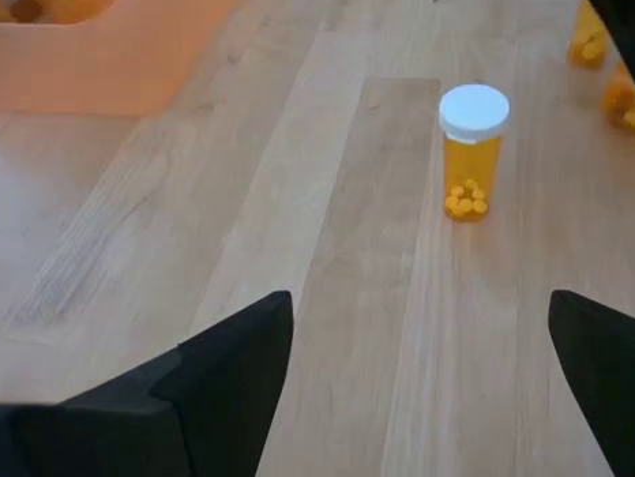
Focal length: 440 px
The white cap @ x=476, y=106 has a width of 2.6 centimetres.
